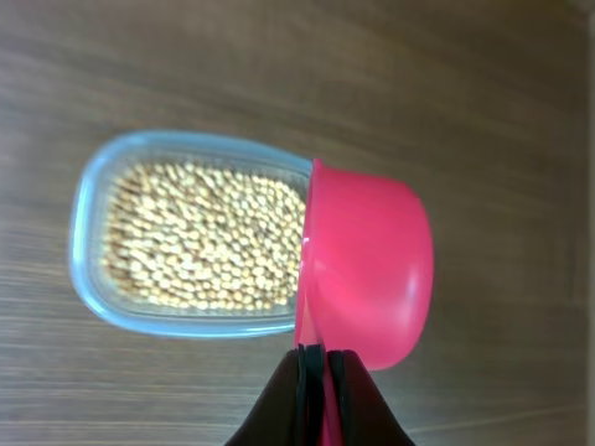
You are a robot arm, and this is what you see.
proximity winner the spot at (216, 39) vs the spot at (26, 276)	the spot at (26, 276)
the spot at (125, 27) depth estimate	30.7 cm
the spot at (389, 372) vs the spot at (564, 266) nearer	the spot at (389, 372)
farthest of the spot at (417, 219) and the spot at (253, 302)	the spot at (253, 302)
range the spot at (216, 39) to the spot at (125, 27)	6.7 cm
